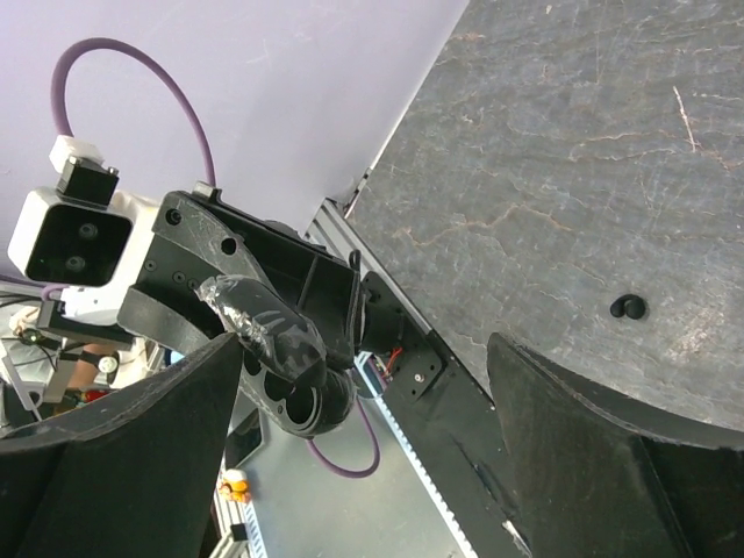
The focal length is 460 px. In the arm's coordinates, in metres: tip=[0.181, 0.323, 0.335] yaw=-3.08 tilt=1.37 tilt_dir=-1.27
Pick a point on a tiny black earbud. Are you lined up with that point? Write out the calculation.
Tiny black earbud: pixel (631, 307)
Going straight down, the gripper lands at: (678, 411)
Error right in the picture ≈ -0.013 m
Error up in the picture ≈ 0.086 m
Picture right, in the arm's axes = (cos(yaw), sin(yaw)) = (cos(-3.08), sin(-3.08)) = (-0.998, -0.062)
Picture up, in the arm's axes = (-sin(yaw), cos(yaw)) = (0.062, -0.998)
Move = error right × picture right + error up × picture up = -0.013 × (-0.998, -0.062) + 0.086 × (0.062, -0.998) = (0.018, -0.085) m
Goal = tip + move = (0.181, 0.323) + (0.018, -0.085) = (0.199, 0.238) m
Distance to move = √(0.018² + (-0.085)²) = 0.087 m
Lined up (within 0.02 m)? 0.087 ≥ 0.02, so no
